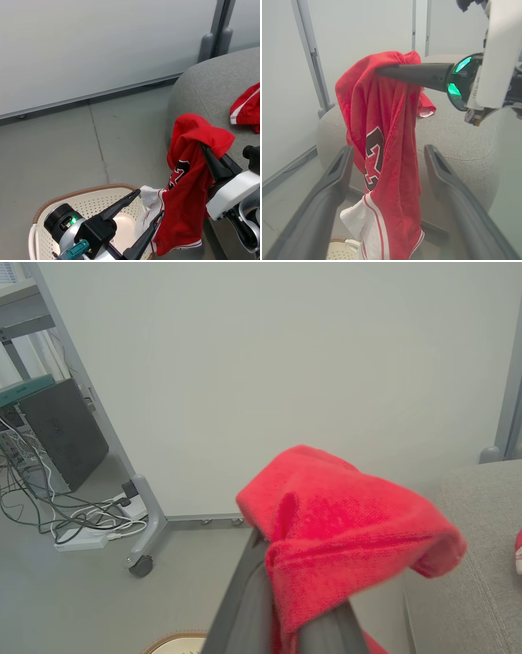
**Question:** How much more distant from the viewpoint is the spot at column 168, row 478 than the spot at column 287, row 508?
**Answer:** 32.3 inches.

**Question:** Determine the distance from the computer tower at pixel column 57, row 428 to the spot at column 503, row 582.
**Answer:** 70.5 inches.

**Question:** How far does the computer tower at pixel column 57, row 428 lie from the point of view of this shot?
**Answer:** 59.8 inches.

**Question:** If I'm looking through this camera, how far away is the spot at column 125, row 542?
**Answer:** 40.8 inches.

**Question:** distance from camera to the spot at column 348, row 332?
**Answer:** 23.8 inches.

**Question:** The spot at column 169, row 384 is how far from the camera?
**Answer:** 29.4 inches.

**Question:** Distance from camera to the spot at column 88, row 542: does it exceed 50 inches? Write 1 for yes and 0 for no.
**Answer:** 0

